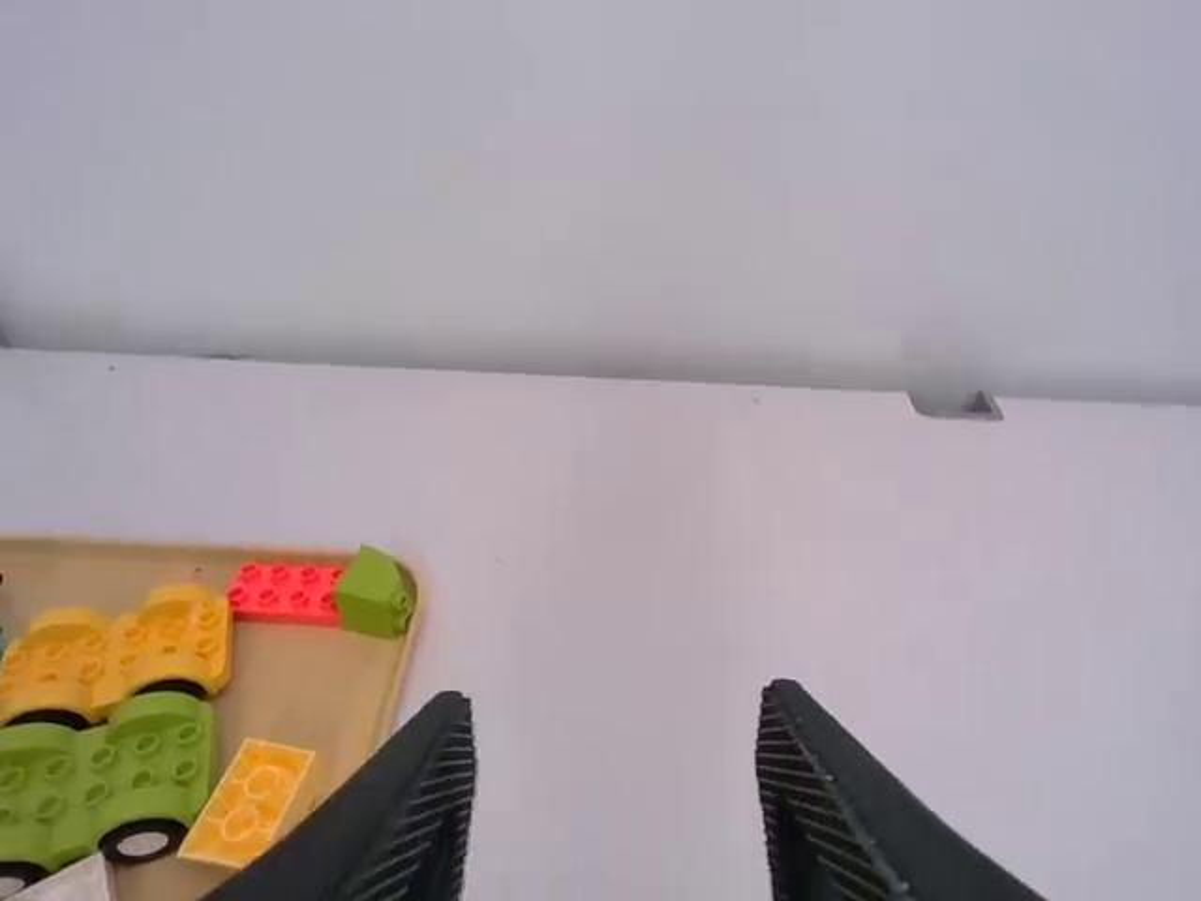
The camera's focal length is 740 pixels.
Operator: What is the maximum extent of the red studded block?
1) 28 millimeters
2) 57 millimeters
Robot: 2) 57 millimeters
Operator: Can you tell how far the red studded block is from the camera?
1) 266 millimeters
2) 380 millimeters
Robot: 2) 380 millimeters
